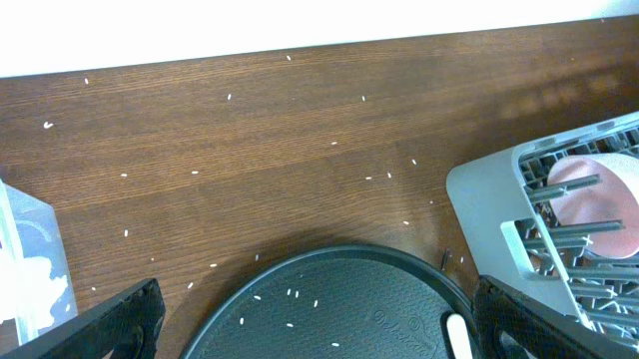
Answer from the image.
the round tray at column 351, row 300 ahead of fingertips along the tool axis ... 18.3 cm.
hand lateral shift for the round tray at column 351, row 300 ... 3.4 cm right.
